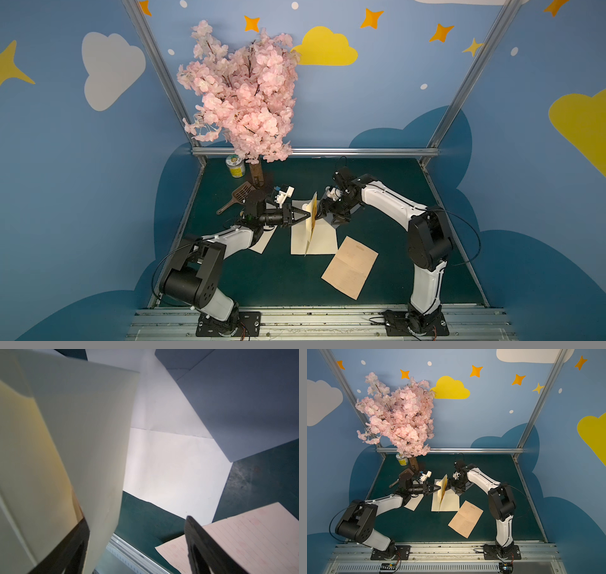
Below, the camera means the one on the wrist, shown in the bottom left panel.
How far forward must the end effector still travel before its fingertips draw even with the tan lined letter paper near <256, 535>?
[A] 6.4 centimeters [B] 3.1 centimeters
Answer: [B] 3.1 centimeters
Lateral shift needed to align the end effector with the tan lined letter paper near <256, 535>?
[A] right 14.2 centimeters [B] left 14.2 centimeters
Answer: [A] right 14.2 centimeters
